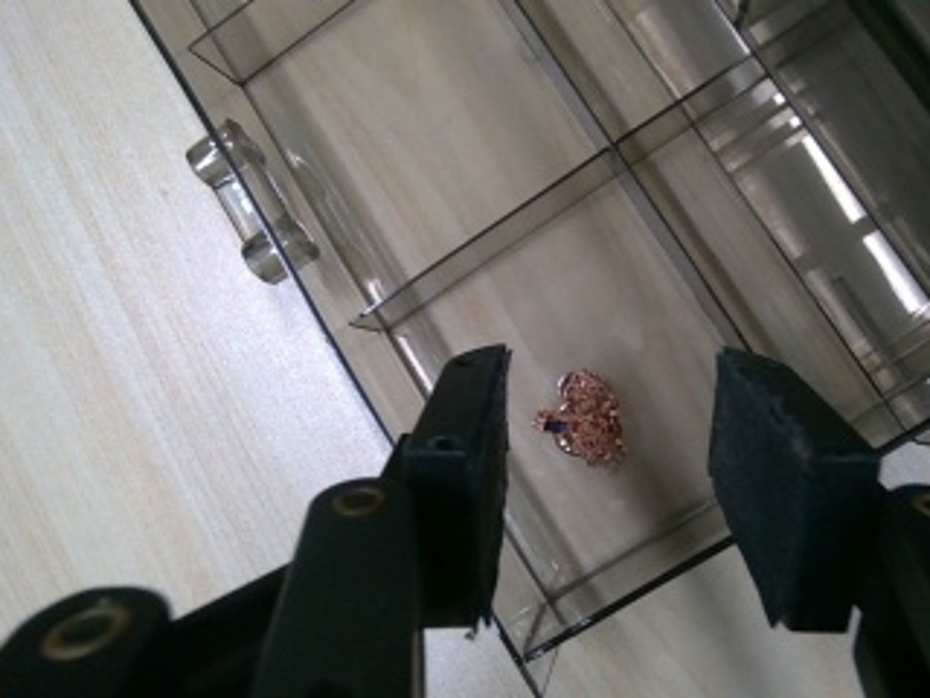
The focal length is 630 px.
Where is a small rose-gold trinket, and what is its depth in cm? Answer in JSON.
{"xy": [588, 417], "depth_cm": 14.0}
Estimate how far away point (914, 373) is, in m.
0.136
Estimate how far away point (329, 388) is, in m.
0.149
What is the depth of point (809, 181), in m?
0.140
